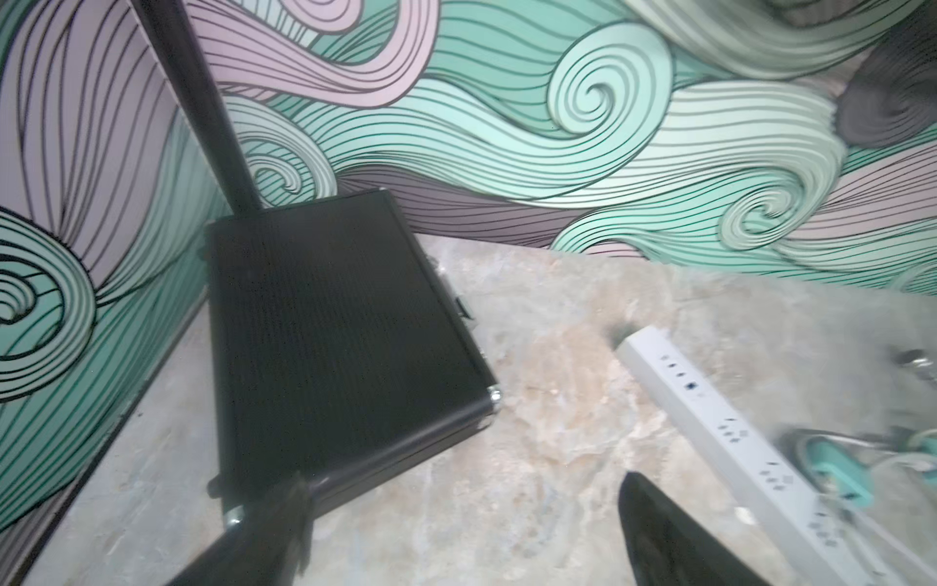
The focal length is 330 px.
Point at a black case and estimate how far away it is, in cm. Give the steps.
Position in the image: (329, 329)
Opposite edges: (214, 376), (468, 330)
Size in the image = sqrt((468 - 214)^2 + (376 - 330)^2) = 258 px
True size ≈ 21.2 cm
Depth = focal length * true size / size in the image = 330 * 21.2 / 258 = 27.1 cm
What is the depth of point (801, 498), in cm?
28.4
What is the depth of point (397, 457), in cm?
24.0
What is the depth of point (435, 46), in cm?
34.3
